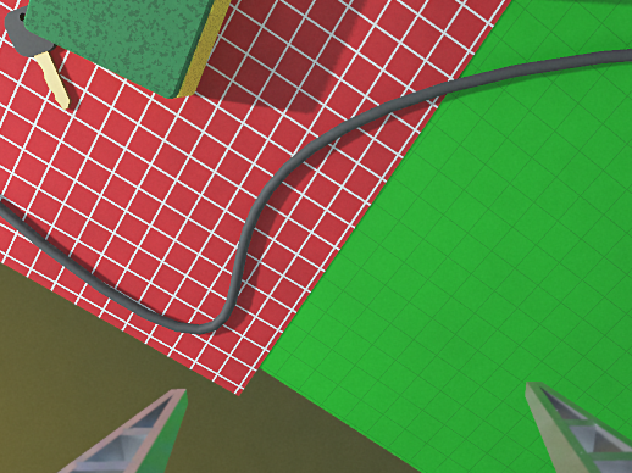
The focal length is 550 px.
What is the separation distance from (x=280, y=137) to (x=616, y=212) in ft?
0.600

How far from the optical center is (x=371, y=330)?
0.314 metres

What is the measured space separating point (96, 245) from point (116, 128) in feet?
0.220

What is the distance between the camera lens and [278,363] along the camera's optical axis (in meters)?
0.325

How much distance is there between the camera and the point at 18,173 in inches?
11.87

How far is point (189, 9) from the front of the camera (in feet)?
0.781

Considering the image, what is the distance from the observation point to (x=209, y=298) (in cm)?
31.5

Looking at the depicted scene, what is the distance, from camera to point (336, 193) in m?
0.291

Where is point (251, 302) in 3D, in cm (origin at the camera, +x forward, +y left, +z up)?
(31.4, 3.6, -3.8)

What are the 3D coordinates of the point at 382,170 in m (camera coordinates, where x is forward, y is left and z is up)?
(0.286, -0.035, 0.035)

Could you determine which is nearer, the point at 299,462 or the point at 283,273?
the point at 283,273

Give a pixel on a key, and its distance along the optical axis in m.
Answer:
[38,51], 0.278 m

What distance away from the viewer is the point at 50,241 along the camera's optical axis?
312mm

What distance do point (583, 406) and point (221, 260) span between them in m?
0.231

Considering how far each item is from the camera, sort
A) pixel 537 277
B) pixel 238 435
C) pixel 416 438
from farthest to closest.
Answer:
1. pixel 238 435
2. pixel 416 438
3. pixel 537 277

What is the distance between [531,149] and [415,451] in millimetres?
195

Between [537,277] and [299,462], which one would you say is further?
[299,462]

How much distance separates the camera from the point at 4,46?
11.12 inches
